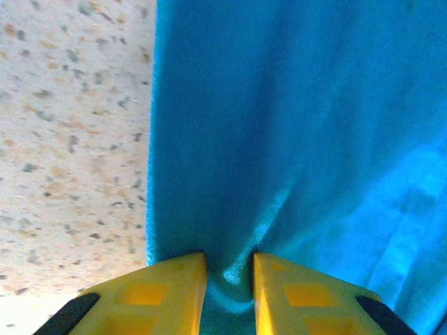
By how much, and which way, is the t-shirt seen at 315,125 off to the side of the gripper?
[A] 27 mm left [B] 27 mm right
B
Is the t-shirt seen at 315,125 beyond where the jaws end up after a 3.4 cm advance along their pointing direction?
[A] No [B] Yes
A
